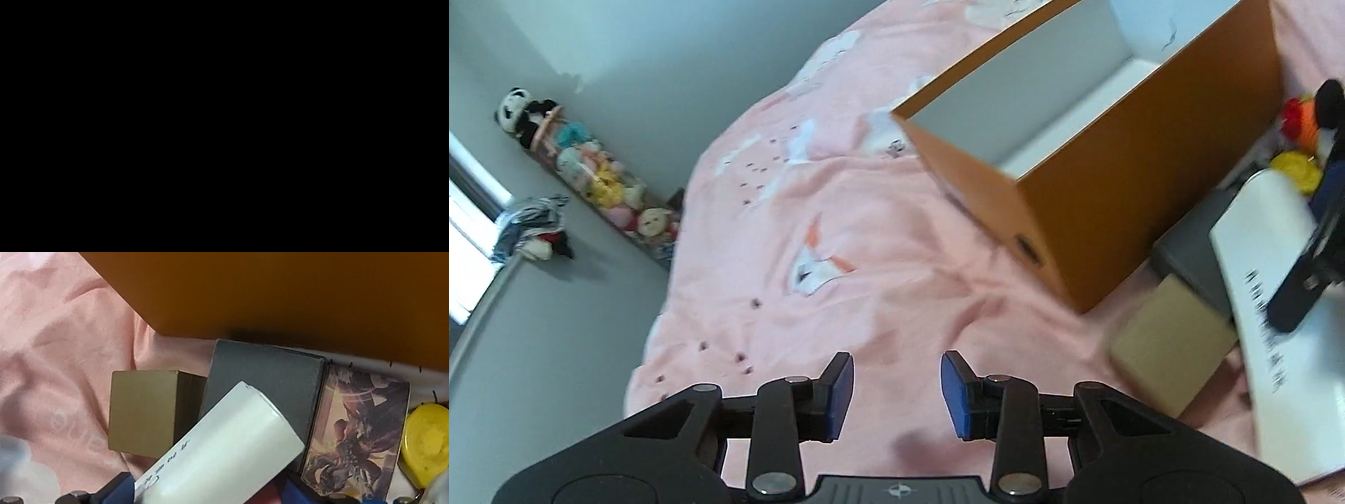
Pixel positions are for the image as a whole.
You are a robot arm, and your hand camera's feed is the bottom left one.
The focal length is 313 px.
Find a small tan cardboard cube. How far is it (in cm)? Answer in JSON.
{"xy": [143, 418], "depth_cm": 20.2}
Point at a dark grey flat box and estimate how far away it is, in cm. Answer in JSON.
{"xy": [267, 380], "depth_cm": 18.6}
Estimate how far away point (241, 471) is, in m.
0.12
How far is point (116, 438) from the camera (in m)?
0.21
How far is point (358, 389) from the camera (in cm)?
18.2
